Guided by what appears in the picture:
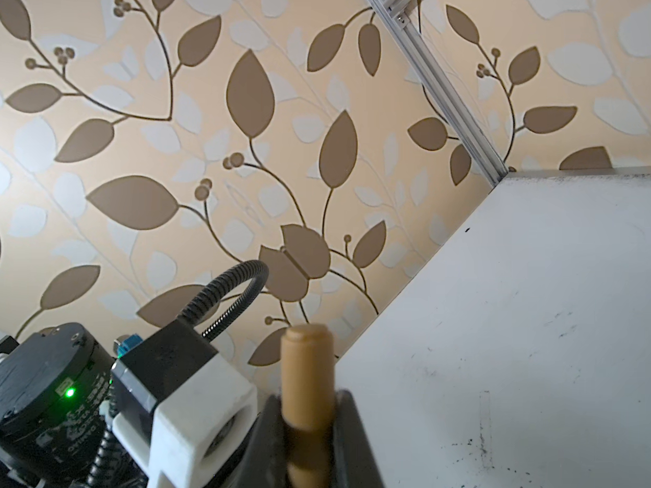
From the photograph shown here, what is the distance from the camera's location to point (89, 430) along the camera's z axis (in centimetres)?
18.1

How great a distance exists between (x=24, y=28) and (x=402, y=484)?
864 mm

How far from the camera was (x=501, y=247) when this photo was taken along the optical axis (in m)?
0.628

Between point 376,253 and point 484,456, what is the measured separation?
1.430 ft

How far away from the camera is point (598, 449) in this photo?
35.1 centimetres

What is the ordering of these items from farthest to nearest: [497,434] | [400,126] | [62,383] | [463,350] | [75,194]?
[400,126], [75,194], [463,350], [497,434], [62,383]

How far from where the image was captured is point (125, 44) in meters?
0.589

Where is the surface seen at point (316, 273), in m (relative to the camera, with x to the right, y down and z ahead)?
(-0.020, 0.057, 0.762)

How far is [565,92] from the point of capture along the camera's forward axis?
0.569m

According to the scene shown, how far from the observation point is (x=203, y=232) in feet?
2.231

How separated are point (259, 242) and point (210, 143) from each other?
209mm

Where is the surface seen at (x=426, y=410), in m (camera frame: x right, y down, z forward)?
(0.135, 0.209, 0.503)

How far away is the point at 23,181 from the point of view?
1.898 ft

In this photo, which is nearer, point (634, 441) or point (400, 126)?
point (634, 441)

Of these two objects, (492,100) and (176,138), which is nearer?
(176,138)

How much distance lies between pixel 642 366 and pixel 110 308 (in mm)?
771

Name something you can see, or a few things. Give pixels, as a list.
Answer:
- tan cap (306, 371)

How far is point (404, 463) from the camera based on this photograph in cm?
47.0
